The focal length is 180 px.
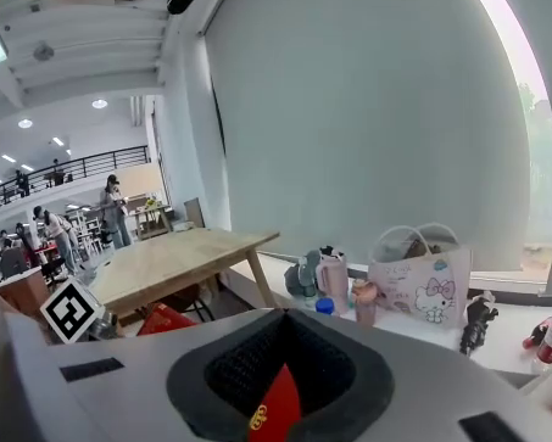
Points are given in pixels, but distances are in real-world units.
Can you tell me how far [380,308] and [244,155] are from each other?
122.2cm

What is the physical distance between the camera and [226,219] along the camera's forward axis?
1550 mm

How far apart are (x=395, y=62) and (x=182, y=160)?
1.974m

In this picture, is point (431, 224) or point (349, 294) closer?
point (431, 224)

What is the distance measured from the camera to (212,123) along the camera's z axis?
4.677 feet

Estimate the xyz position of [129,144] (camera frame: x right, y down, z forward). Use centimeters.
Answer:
(-409.6, -213.5, 420.8)

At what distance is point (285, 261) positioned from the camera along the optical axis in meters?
1.280

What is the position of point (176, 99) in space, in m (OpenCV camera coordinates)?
(-1.024, -1.236, 1.560)

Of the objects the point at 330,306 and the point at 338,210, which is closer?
the point at 330,306

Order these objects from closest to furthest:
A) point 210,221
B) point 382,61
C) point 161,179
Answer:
1. point 382,61
2. point 210,221
3. point 161,179

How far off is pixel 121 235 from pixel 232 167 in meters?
2.717

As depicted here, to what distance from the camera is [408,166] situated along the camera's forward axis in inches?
20.85

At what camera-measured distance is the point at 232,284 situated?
1.574m

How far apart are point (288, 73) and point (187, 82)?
105.7 cm

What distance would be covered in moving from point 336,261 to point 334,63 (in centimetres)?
77.1

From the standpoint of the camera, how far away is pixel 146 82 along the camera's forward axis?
5.989ft

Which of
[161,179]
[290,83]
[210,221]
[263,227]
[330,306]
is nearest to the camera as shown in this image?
[330,306]

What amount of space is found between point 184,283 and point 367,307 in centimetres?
59.7

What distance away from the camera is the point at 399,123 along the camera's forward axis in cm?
50.6

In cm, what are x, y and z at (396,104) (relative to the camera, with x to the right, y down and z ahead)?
(40.0, -39.3, 48.7)

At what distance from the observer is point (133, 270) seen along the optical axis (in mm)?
623

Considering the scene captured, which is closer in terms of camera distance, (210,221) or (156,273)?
(156,273)

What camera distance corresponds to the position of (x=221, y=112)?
1375 millimetres
